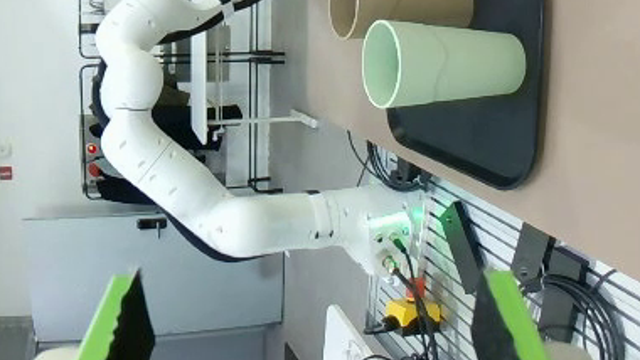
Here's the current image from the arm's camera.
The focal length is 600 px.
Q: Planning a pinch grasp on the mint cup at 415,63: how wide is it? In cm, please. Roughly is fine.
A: 7 centimeters
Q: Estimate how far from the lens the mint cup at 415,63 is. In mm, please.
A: 550 millimeters
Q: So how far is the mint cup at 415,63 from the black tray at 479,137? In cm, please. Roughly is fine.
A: 20 centimeters
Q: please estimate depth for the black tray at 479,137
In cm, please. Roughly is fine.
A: 69 centimeters
